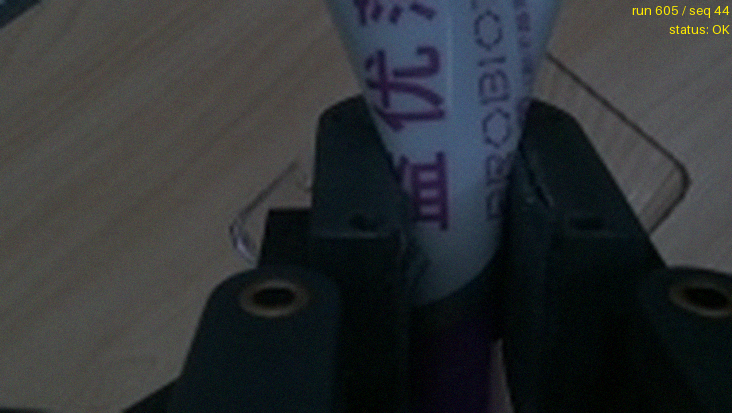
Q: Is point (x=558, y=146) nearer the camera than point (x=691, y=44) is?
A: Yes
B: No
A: A: Yes
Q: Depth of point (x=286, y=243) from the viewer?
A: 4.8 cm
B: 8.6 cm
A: B: 8.6 cm
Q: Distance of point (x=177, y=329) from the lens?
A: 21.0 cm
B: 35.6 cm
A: B: 35.6 cm
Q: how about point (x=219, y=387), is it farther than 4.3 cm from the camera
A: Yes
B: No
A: A: Yes
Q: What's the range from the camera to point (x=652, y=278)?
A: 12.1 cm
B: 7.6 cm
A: B: 7.6 cm
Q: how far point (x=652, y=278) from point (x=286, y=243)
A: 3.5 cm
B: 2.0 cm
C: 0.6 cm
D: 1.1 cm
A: A: 3.5 cm
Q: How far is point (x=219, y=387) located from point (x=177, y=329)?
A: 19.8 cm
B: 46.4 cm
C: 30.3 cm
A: C: 30.3 cm
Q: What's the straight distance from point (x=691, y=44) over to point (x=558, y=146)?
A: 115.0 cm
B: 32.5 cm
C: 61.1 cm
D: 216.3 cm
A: B: 32.5 cm
